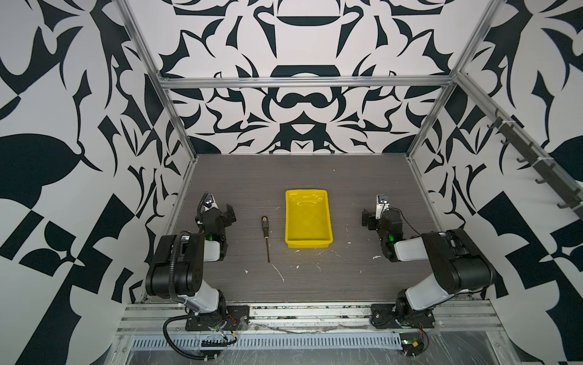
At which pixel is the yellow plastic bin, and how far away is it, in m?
(308, 223), 0.971 m
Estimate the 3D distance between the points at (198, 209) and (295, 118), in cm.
65.1
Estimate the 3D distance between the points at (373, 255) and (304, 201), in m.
0.361
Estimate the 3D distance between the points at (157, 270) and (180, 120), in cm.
84.2
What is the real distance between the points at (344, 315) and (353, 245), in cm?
25.0
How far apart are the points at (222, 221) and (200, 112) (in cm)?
58.4
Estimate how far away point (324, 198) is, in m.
0.990
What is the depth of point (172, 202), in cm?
109.3
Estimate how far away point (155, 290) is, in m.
0.449
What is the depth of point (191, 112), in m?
1.074
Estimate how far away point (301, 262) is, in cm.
87.4
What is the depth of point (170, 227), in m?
1.026
